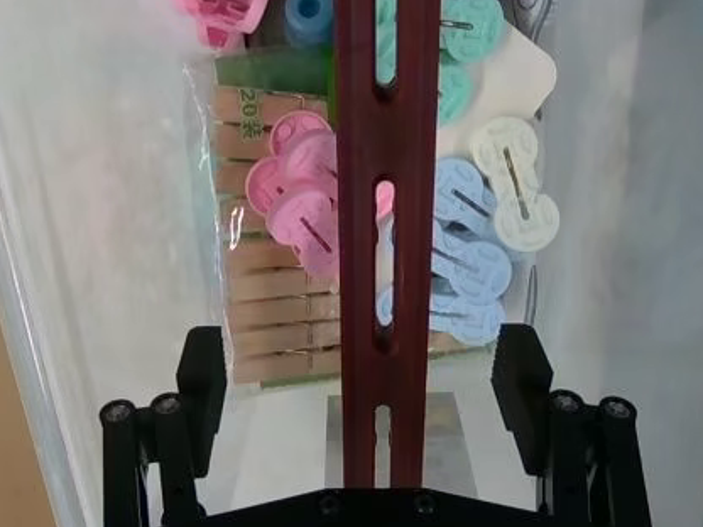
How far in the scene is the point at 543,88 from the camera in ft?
0.88

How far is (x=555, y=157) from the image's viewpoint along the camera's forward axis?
30.6 centimetres

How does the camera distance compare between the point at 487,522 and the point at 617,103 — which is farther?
the point at 617,103

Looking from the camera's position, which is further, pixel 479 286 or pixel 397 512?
pixel 479 286

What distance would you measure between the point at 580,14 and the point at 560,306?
0.14 m

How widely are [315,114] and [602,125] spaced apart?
0.426ft

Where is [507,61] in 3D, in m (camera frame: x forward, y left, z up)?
(0.259, -0.060, 0.077)

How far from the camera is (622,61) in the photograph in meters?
0.28

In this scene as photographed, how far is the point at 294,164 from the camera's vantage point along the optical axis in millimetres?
243

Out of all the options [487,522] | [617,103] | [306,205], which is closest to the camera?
[487,522]

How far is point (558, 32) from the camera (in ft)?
0.92

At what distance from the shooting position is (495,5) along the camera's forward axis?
245 millimetres

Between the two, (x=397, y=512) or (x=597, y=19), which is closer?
(x=397, y=512)

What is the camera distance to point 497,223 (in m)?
0.27

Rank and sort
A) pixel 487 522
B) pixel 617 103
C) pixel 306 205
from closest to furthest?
pixel 487 522 → pixel 306 205 → pixel 617 103

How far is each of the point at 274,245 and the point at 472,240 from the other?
3.22 inches

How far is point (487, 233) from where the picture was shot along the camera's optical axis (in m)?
0.28

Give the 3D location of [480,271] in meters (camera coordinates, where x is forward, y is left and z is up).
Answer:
(0.280, -0.053, -0.003)

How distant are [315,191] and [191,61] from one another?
8.7cm

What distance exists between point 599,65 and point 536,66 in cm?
4.1

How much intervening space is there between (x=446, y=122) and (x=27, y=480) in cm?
36.9

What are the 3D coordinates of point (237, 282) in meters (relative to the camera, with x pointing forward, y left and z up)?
(0.277, 0.048, -0.008)

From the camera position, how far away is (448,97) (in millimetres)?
253
